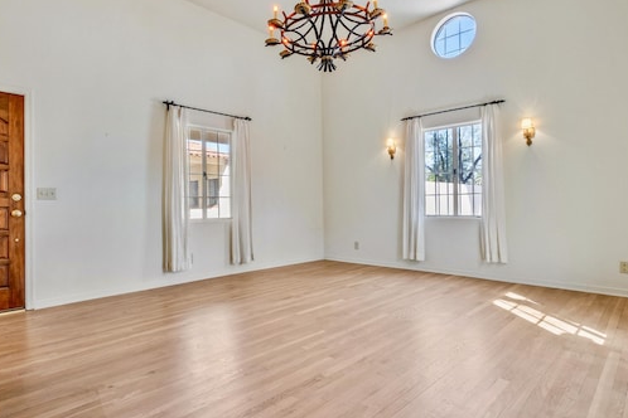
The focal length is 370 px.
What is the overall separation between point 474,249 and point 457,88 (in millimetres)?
2379

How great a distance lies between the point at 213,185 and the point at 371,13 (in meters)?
3.34

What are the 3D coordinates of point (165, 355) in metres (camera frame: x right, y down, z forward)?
(-1.07, 1.06, 2.63)

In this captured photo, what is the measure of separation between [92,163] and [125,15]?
1.93 metres

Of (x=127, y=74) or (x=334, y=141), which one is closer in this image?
(x=127, y=74)

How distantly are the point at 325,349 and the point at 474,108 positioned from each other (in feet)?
14.0

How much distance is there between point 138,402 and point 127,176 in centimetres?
324

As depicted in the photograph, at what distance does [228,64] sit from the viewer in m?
5.69

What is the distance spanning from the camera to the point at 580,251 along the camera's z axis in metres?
4.84

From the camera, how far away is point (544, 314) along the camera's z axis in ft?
12.6

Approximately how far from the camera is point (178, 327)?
10.6ft

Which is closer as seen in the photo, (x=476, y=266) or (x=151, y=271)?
(x=151, y=271)

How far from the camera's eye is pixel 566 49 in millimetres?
4851

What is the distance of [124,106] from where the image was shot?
4490 millimetres

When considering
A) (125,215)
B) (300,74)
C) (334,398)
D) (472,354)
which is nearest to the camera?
(334,398)

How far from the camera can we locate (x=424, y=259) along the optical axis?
6039mm

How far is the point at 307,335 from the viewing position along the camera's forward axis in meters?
3.10

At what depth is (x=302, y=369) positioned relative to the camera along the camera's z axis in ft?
8.07

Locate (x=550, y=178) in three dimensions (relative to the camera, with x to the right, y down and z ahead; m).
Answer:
(2.97, -0.39, 5.01)

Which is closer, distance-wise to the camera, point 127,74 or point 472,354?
point 472,354

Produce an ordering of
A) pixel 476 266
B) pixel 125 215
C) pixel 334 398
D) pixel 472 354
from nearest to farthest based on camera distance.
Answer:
pixel 334 398
pixel 472 354
pixel 125 215
pixel 476 266

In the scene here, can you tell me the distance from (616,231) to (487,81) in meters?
2.44

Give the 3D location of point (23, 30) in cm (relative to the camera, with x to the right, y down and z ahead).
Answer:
(-307, -188, 368)
